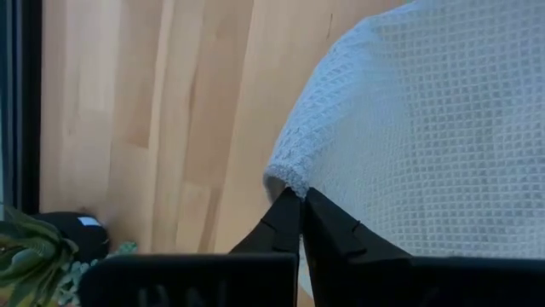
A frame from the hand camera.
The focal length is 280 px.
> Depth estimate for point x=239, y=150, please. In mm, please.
281 mm
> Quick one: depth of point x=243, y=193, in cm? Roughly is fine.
29 cm
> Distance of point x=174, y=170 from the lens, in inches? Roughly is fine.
12 in
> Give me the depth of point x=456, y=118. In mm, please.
197 mm
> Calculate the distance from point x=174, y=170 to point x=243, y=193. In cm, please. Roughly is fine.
8 cm
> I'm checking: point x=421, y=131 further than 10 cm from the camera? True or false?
true
